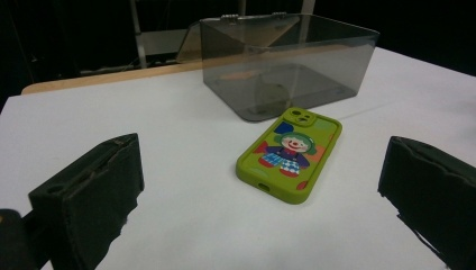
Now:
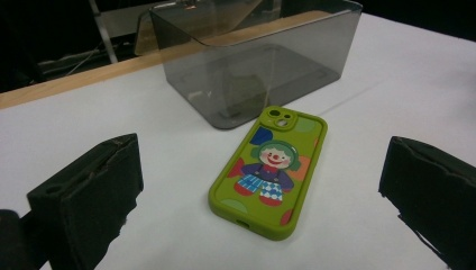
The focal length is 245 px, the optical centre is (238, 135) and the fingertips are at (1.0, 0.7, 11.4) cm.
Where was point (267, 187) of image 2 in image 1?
[287, 163]
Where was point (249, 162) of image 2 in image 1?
[272, 145]
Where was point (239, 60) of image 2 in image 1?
[269, 71]
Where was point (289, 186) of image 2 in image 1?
[305, 164]
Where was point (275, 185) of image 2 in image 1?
[293, 162]
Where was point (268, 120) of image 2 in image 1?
[290, 118]
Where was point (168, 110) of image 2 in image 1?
[203, 104]
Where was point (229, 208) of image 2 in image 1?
[253, 173]
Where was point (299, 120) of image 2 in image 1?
[317, 120]
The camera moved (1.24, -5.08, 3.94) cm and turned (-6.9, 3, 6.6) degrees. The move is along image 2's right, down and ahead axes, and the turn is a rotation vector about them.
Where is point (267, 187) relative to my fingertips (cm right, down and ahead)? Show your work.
Same point in image 1: (287, 163)
Lens distortion: small
Without the rotation = (287, 163) rotated by (6.9, -3, -6.6) degrees = (275, 128)
Parallax in y = 128 − 187 = -59 px
Pixels from centre = 128 − 135 = -7 px
Depth = (focal length × move down − pixels from centre × move ahead) / parallax = (245 × (-5.08) − (-7) × 3.94) / (-59) = (-1244.6 − (-27.58)) / (-59) = -1217.02 / (-59) = 20.6 cm
Right of the camera = (x − centre x) × depth / focal length = (267 − 238) × 20.6 / 245 = 2.4 cm
Down from the camera = (y − centre y) × depth / focal length = (187 − 135) × 20.6 / 245 = 4.4 cm
From the fingertips = (right, down, depth) − fingertips = (2.4, 4.4, 20.6) − (1.0, 0.7, 11.4) = (1.4, 3.7, 9.2) cm
Would the fingertips close on that exact spot? no
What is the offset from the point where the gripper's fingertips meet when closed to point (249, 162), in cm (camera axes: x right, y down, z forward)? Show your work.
Same point in image 1: (272, 145)
Lens distortion: small
Without the rotation = (272, 145) rotated by (6.9, -3, -6.6) degrees = (258, 112)
Parallax in y = 112 − 162 = -50 px
Pixels from centre = 112 − 135 = -23 px
Depth = (focal length × move down − pixels from centre × move ahead) / parallax = (245 × (-5.08) − (-23) × 3.94) / (-50) = (-1244.6 − (-90.62)) / (-50) = -1153.98 / (-50) = 23.1 cm
Right of the camera = (x − centre x) × depth / focal length = (249 − 238) × 23.1 / 245 = 1.0 cm
Down from the camera = (y − centre y) × depth / focal length = (162 − 135) × 23.1 / 245 = 2.5 cm
From the fingertips = (right, down, depth) − fingertips = (1.0, 2.5, 23.1) − (1.0, 0.7, 11.4) = (0.0, 1.8, 11.7) cm
Would the fingertips close on that exact spot? no
